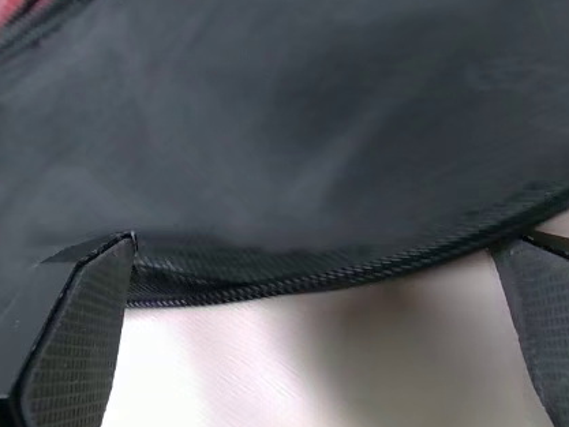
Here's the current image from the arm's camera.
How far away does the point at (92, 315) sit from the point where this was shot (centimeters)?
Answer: 7.8 centimeters.
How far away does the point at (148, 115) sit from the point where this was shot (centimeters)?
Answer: 15.1 centimeters.
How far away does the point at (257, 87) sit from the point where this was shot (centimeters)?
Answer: 13.4 centimeters.
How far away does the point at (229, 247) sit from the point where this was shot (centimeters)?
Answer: 10.9 centimeters.
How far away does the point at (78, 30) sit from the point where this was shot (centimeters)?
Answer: 18.0 centimeters.
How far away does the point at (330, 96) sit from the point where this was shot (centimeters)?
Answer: 12.2 centimeters.
